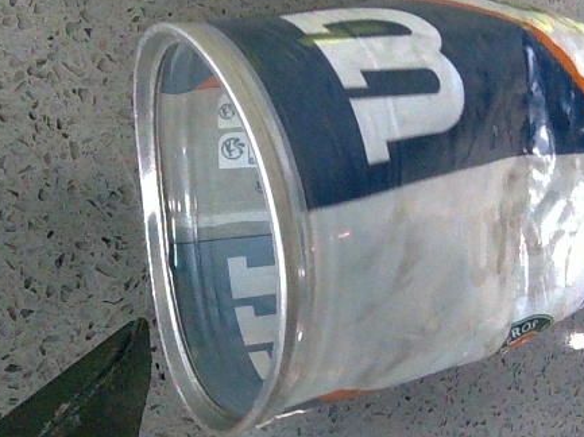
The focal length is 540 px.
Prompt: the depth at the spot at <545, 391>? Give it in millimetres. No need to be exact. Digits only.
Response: 217

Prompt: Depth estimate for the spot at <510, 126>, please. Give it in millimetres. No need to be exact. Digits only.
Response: 110

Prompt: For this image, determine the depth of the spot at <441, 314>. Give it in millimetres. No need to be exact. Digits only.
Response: 99

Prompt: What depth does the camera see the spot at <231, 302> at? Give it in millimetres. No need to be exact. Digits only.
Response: 130

